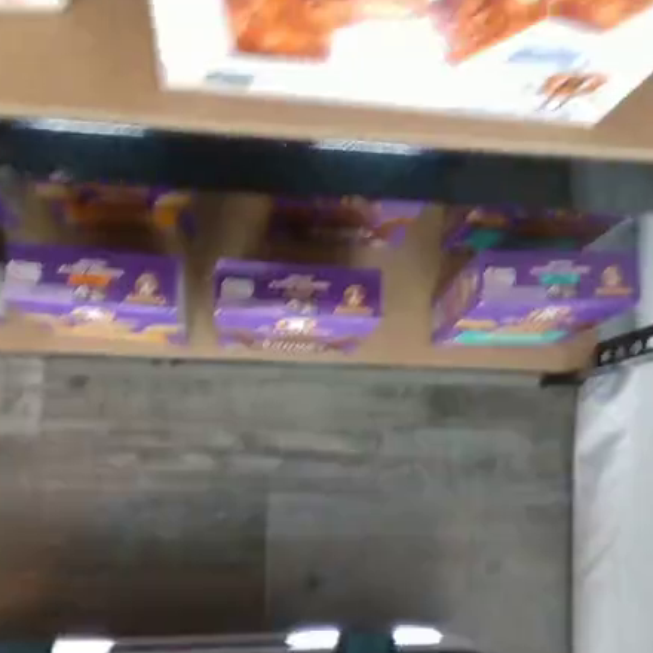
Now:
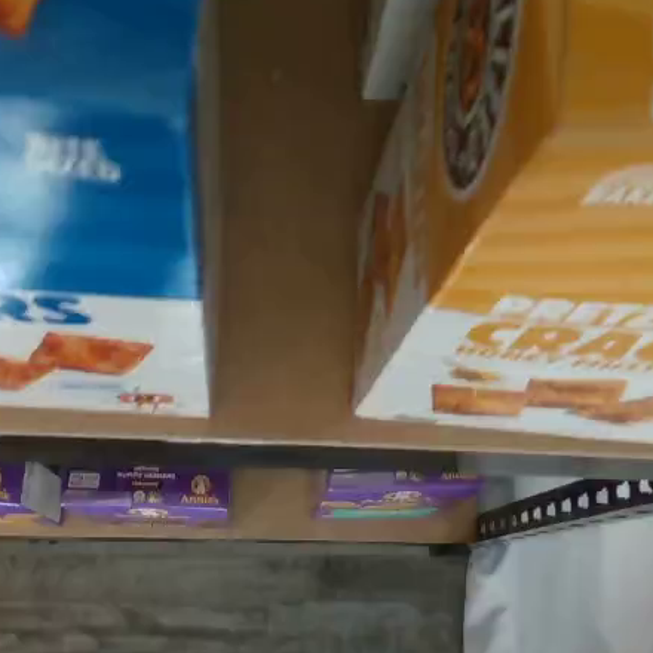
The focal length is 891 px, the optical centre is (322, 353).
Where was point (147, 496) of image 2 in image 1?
[301, 305]
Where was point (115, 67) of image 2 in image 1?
out of view
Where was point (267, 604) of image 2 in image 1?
[380, 430]
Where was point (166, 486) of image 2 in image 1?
[320, 294]
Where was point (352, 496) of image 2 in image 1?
[497, 313]
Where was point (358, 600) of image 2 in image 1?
[468, 427]
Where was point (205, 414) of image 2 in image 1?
[595, 118]
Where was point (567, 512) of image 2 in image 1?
out of view
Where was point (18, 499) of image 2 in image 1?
[173, 304]
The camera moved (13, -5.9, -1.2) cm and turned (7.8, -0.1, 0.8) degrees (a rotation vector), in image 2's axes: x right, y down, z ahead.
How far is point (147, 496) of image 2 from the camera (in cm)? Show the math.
In image 1: (301, 305)
Lens distortion: small
With the camera's turn undone = (301, 305) rotated by (-7.8, 0.1, -0.8) degrees = (303, 427)
Shift in x = 303 - 147 = 156 px
Pixels from centre = 303 - 322 = -19 px
Depth = (focal length * move right - pixels from centre * move ahead) / shift = (891 * 13 - (-19) * (-1.2)) / 156 = (11583 - 22.8) / 156 = 11560.2 / 156 = 74.1 cm
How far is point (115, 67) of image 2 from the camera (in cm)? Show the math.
In image 1: out of view, so can't triangulate
Depth: about 11.5 cm
